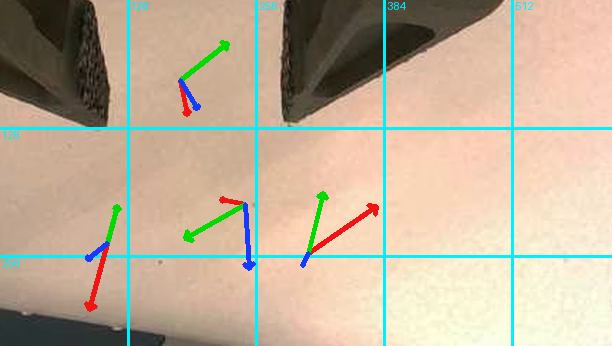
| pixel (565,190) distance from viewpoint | 356mm. |
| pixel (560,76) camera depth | 361mm. |
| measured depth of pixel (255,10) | 351mm. |
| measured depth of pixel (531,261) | 351mm. |
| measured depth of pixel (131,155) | 339mm. |
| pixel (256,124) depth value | 346mm. |
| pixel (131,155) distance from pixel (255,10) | 107mm. |
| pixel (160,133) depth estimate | 341mm. |
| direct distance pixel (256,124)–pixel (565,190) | 173mm. |
